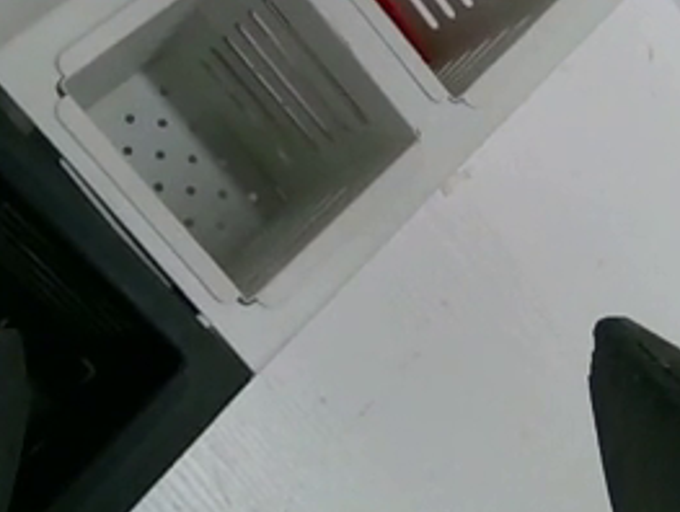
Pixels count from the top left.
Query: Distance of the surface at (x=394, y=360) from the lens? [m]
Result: 0.436 metres or so.
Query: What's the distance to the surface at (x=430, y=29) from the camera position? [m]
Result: The surface at (x=430, y=29) sits about 0.413 metres away.
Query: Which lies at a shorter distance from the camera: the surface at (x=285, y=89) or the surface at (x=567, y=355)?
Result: Looks like the surface at (x=285, y=89).
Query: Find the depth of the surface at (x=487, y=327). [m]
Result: Approximately 0.458 metres.
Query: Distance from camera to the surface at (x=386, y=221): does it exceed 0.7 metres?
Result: no
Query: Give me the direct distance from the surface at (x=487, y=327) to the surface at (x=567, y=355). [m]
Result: Around 0.045 metres.
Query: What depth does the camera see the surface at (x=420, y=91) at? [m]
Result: Somewhere near 0.304 metres.
